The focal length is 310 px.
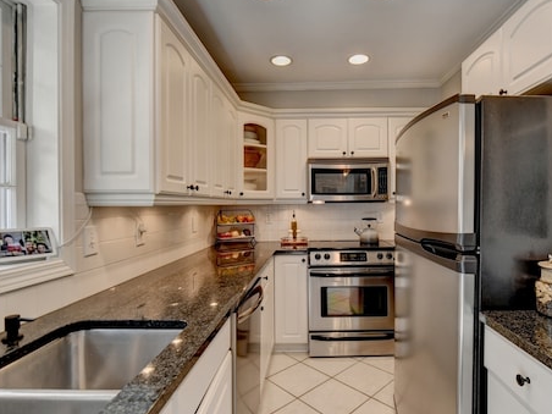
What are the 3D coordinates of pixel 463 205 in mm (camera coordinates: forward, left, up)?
(1108, -698, 4)

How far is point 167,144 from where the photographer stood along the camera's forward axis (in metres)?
1.55

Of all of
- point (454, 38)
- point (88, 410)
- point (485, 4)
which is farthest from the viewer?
point (454, 38)

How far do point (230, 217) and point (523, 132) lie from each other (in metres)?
2.45

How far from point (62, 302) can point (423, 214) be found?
1554 millimetres

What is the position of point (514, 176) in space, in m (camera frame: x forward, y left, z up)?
(1.10, -0.89, 0.11)

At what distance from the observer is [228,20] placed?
2.11 meters

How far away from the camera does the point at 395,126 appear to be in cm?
298

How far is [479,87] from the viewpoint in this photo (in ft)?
5.10

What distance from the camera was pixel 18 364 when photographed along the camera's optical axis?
94 centimetres

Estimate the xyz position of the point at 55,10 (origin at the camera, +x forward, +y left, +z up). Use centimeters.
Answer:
(132, 89, 80)

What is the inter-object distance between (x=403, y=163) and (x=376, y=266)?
1.23 meters

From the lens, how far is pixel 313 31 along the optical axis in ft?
7.15

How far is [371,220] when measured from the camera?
3.18 meters

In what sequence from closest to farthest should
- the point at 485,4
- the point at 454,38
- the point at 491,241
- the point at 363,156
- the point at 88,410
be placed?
1. the point at 88,410
2. the point at 491,241
3. the point at 485,4
4. the point at 454,38
5. the point at 363,156

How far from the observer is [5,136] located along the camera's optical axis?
49.9 inches

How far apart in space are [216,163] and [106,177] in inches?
36.3

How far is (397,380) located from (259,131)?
2.34 m

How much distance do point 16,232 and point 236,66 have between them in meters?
2.21

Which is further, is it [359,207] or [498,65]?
[359,207]

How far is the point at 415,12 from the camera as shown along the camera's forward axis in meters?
1.92

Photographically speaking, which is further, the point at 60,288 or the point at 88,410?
the point at 60,288

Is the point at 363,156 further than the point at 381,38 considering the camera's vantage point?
Yes
